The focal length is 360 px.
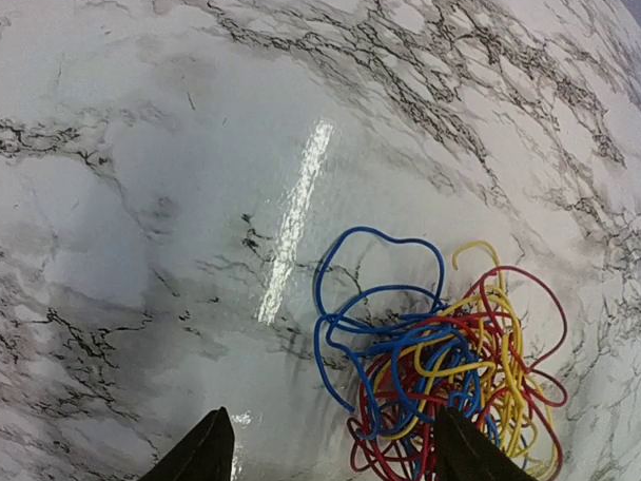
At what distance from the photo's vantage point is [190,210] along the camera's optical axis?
13.5 centimetres

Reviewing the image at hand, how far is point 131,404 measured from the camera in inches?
4.82

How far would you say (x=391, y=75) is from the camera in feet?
0.545

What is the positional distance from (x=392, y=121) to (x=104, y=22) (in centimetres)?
14.9

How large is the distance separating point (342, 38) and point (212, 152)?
0.087 metres

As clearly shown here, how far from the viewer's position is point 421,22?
175 millimetres

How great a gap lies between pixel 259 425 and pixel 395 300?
0.083 metres

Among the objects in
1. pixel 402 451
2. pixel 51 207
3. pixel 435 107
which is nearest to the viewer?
pixel 51 207

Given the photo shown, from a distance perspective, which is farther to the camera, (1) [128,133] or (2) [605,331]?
(2) [605,331]

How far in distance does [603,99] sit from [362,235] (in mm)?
288

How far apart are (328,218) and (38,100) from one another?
143 millimetres

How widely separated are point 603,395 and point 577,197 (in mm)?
175

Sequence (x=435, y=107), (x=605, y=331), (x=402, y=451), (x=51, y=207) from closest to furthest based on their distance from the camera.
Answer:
1. (x=51, y=207)
2. (x=402, y=451)
3. (x=435, y=107)
4. (x=605, y=331)

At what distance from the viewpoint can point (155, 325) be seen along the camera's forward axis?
0.420 ft

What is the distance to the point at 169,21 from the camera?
13.4 cm

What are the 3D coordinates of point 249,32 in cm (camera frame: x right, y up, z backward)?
(-3.4, 9.7, -14.5)

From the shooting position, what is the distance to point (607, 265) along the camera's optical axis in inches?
8.72

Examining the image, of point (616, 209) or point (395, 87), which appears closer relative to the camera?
point (395, 87)

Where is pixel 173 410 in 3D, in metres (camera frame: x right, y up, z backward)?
(-0.061, -0.070, -0.128)

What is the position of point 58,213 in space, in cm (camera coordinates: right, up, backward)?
(-10.7, 1.1, -11.8)

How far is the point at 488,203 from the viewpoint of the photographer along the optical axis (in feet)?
0.592

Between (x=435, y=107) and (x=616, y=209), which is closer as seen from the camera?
(x=435, y=107)

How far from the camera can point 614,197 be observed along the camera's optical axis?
0.757ft
